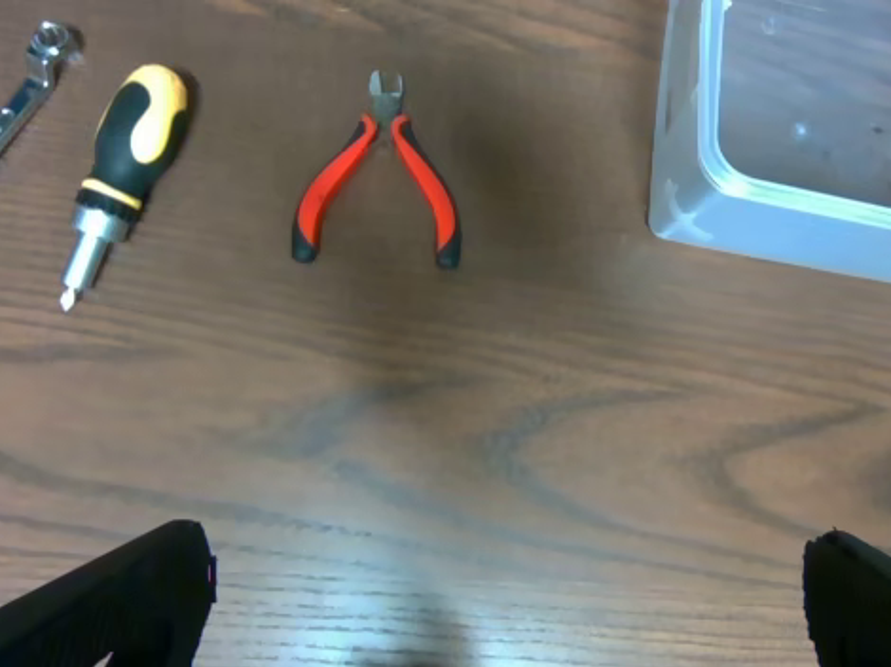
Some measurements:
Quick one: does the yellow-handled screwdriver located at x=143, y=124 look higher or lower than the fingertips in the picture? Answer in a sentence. In the picture, the yellow-handled screwdriver located at x=143, y=124 appears higher than the fingertips.
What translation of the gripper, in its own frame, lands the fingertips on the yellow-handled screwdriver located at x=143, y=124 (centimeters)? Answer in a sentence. Go 16.7 cm to the left, 3.9 cm up and 22.0 cm forward.
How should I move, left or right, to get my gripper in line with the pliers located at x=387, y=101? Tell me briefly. Left for the pliers located at x=387, y=101.
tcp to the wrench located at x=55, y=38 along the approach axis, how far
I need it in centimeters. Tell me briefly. 25.9 cm more.
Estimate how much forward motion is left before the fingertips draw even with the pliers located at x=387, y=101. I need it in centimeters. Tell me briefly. 27.2 cm ahead.
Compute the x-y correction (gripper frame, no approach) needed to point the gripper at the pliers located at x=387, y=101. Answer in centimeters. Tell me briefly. Shift 6.5 cm to the left and 4.4 cm up.
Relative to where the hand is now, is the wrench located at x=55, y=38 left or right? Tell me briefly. Confirmed: left.
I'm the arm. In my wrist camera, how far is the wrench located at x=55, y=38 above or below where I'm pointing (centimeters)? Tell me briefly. Estimate: 7.4 cm up.
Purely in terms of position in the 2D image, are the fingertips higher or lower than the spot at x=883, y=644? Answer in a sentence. In the 2D image, the fingertips appear higher than the spot at x=883, y=644.
